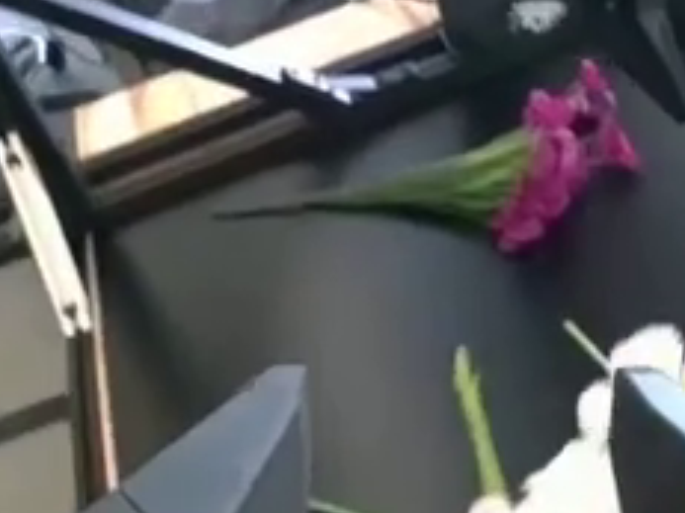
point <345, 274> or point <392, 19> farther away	point <392, 19>
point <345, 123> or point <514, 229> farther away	point <345, 123>
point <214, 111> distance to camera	82.0 centimeters
